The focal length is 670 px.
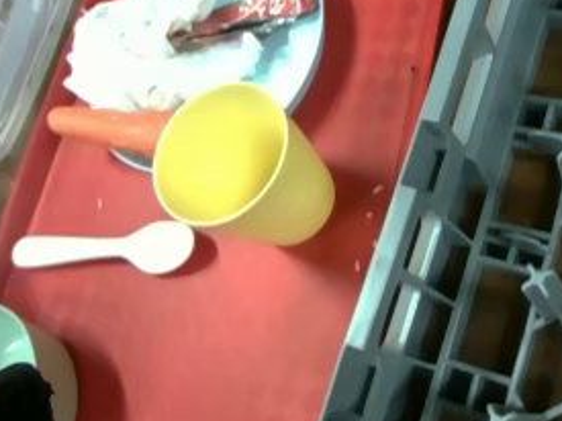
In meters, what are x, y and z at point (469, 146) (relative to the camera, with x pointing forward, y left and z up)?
(0.293, -0.086, 0.029)

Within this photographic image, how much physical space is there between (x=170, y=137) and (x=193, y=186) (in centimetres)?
2.8

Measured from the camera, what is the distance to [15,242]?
1.633 feet

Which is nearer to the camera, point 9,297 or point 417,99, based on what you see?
point 417,99

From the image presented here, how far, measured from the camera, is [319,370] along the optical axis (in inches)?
14.17

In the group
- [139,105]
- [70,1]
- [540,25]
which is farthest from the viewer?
[70,1]

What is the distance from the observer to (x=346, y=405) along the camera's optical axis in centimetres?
25.9

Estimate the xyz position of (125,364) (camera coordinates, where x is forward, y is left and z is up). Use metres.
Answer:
(0.423, 0.092, -0.092)

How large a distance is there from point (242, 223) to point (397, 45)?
157 millimetres

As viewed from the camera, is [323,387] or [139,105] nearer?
[323,387]

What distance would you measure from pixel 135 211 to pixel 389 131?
0.181m

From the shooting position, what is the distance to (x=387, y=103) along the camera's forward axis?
0.389 meters

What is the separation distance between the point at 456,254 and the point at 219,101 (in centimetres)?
14.3

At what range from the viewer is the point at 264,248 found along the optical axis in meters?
0.401

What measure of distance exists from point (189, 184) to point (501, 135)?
16.2 centimetres

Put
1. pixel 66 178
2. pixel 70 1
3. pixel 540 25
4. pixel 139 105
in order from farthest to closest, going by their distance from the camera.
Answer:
pixel 70 1 → pixel 66 178 → pixel 139 105 → pixel 540 25

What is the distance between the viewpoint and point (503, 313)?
31.7 centimetres

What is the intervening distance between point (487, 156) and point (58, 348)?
11.21 inches

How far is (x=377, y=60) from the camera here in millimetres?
401

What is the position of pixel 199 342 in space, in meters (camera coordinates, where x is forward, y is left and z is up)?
(0.403, 0.046, -0.076)

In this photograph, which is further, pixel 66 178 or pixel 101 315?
pixel 66 178

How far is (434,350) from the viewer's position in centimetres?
31.1

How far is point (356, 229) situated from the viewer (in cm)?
37.5
